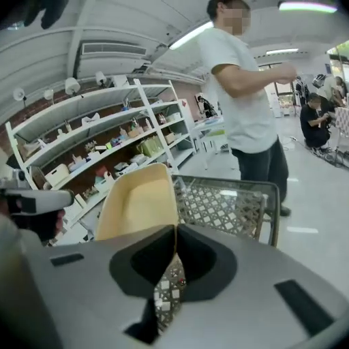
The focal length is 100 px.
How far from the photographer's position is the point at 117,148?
4.255ft

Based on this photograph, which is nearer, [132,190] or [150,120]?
[132,190]

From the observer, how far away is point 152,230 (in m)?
0.09

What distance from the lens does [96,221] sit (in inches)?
57.94

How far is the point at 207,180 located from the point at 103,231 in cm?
48.2

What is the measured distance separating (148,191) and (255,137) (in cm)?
50.1

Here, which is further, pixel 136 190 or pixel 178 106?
pixel 178 106

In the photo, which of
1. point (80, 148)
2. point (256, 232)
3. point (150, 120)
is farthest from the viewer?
point (150, 120)

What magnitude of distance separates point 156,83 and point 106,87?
72.72 inches

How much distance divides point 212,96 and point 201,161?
4.38 m

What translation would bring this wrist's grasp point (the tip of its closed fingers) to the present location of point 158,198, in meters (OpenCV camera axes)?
(-0.020, -0.014, 0.057)

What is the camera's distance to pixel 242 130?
401 millimetres

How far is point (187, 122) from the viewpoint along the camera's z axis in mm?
2544

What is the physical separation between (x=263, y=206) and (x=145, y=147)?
1.70 meters

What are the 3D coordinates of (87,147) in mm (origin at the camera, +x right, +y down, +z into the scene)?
(-1345, -422, 1278)

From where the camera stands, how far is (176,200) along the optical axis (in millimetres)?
504

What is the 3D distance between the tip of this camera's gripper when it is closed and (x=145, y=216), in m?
0.06

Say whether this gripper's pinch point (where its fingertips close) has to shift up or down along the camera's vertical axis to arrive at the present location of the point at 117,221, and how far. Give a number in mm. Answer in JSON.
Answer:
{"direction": "down", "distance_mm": 23}

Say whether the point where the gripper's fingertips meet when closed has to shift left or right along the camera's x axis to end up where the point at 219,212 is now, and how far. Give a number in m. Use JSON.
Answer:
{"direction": "right", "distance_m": 0.169}

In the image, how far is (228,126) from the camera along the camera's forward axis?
0.46 m

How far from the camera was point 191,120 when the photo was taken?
270.7 centimetres

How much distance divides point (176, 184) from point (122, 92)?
186.5 cm

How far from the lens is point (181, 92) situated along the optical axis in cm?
337.2

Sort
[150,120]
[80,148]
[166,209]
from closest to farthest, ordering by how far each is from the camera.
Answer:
1. [166,209]
2. [80,148]
3. [150,120]

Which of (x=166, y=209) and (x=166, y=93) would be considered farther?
(x=166, y=93)

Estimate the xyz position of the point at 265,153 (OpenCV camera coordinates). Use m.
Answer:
(0.449, -0.103, 0.410)

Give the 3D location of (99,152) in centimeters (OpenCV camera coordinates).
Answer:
(-99.7, -28.6, 119.0)
